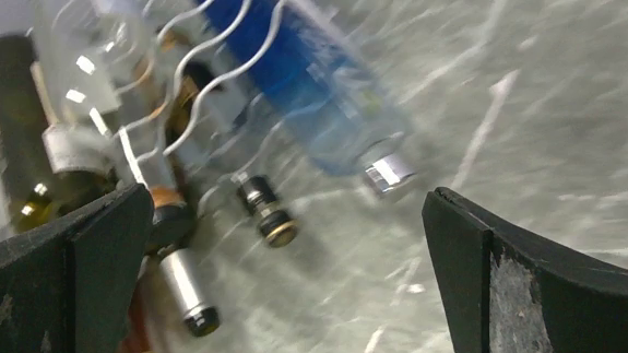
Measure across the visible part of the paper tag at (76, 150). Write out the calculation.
Actual size ≈ 3.1 cm
Opposite edges: (76, 169), (78, 127)
Apparent size = sqrt((78 - 76)^2 + (169 - 127)^2) = 42 px
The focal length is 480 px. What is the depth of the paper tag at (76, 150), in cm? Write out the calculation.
Depth = focal length * actual size / apparent size = 480 * 3.1 / 42 = 35.4 cm
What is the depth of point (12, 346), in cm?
8.0
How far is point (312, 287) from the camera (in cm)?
38.8
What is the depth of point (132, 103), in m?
0.347
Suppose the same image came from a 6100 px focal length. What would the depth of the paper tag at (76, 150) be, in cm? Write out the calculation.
Depth = focal length * actual size / apparent size = 6100 * 3.1 / 42 = 450.2 cm
